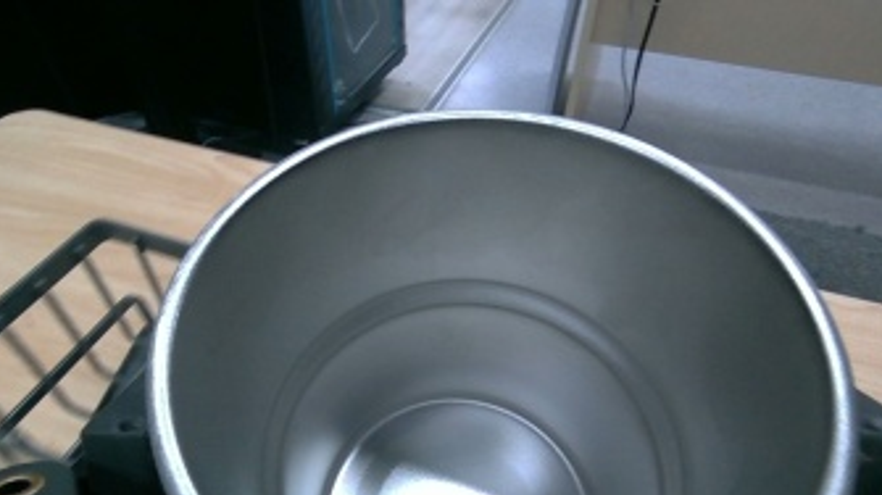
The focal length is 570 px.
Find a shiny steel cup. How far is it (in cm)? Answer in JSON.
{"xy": [554, 493], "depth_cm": 9.8}
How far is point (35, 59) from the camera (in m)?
1.122
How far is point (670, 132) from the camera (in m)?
1.679
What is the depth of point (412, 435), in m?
0.102
